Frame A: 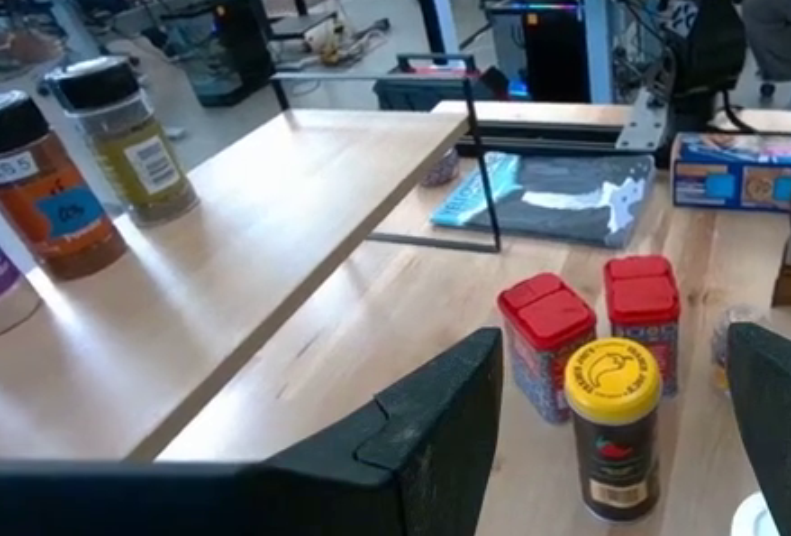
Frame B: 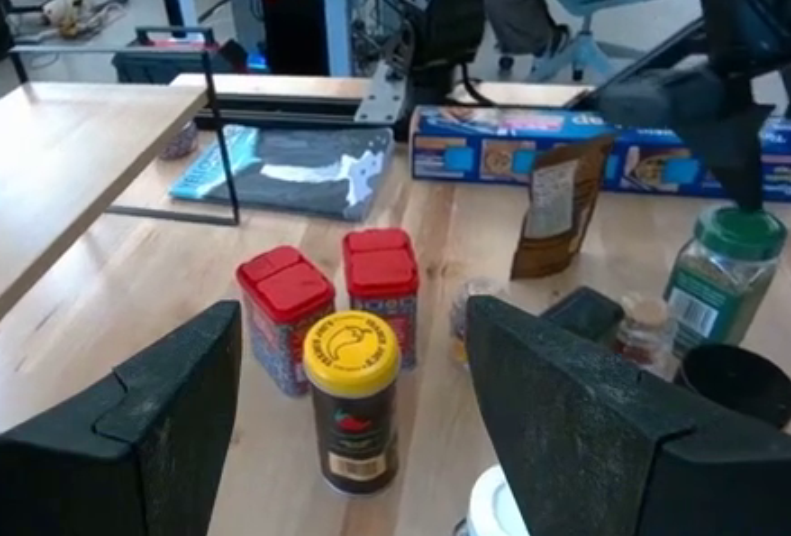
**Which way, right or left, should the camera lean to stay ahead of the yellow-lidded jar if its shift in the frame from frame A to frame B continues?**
left

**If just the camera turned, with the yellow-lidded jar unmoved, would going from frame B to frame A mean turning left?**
yes

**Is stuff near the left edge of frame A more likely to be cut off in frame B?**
yes

